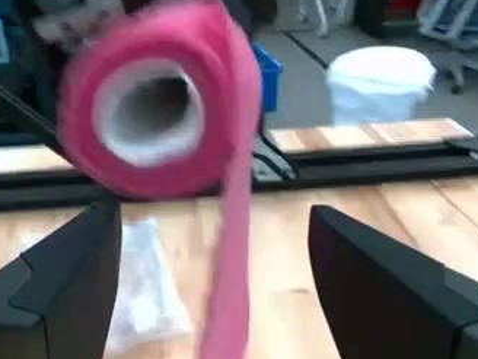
### To get the roll near (161, 85) straight ahead of the gripper, up or down in its camera view?
Up

### Must the jaws be moved left so they line up with the roll near (161, 85)? (yes/no)
Yes

